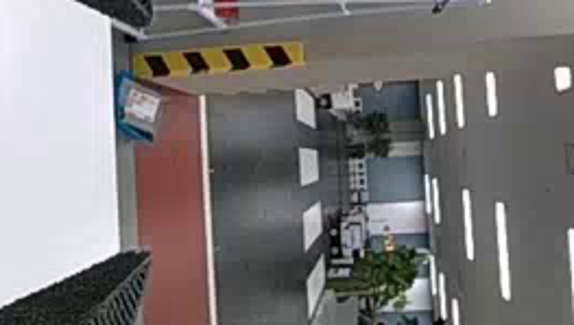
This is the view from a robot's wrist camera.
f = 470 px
[request] Is pixel (x=199, y=140) or pixel (x=365, y=44) the nearer one?
[reply] Pixel (x=365, y=44), it seems.
[request] How far does the camera sit from pixel (x=459, y=225)?
[reply] About 27.7 ft from the camera.
[request] what is distance of pixel (x=271, y=123) to the camera
[reply] Roughly 16.8 ft.
[request] Determine whether pixel (x=162, y=55) is located at a distance greater than 20 ft from the camera. (yes/no)
[reply] No
[request] How far is pixel (x=389, y=217) from where the picture was taken?
[reply] About 31.8 ft from the camera.
[request] Guess how far pixel (x=232, y=313) is from the lens.
[reply] Looks like 11.6 ft.
